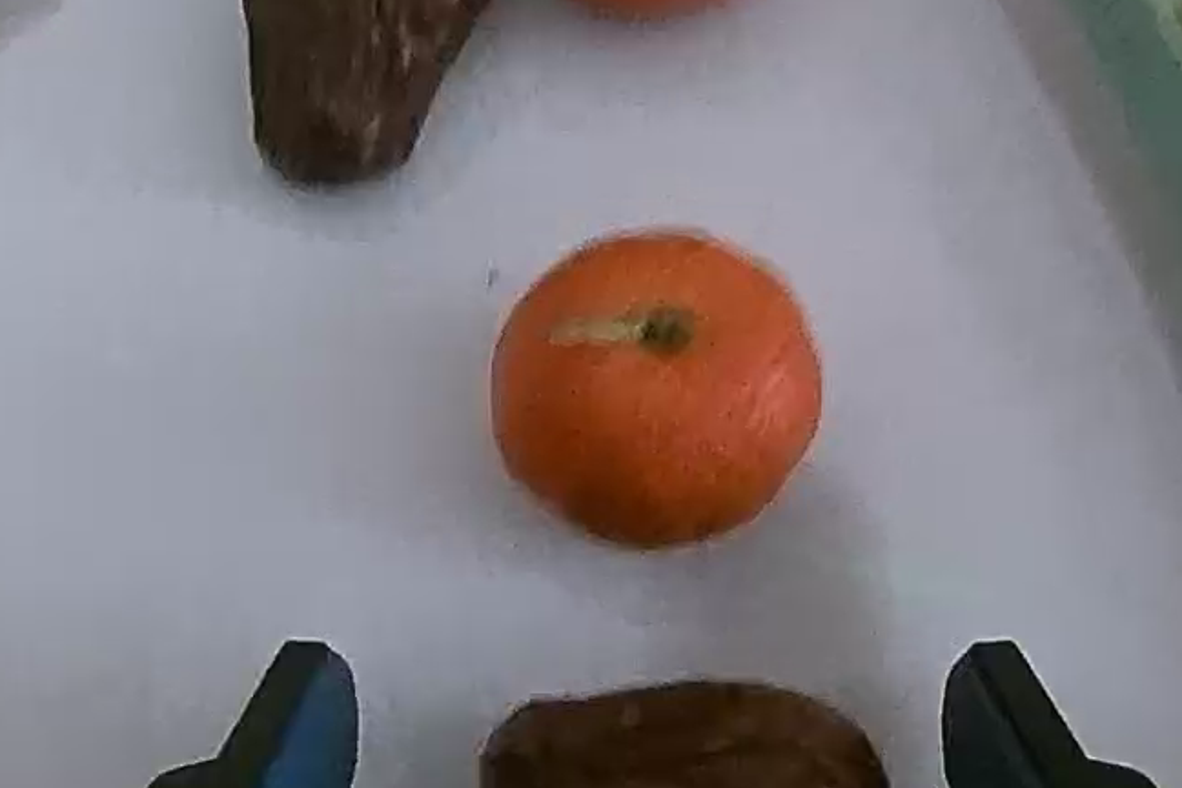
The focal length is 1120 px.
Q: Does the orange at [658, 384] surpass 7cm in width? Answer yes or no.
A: No
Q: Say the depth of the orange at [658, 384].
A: Roughly 11.3cm from the viewpoint.
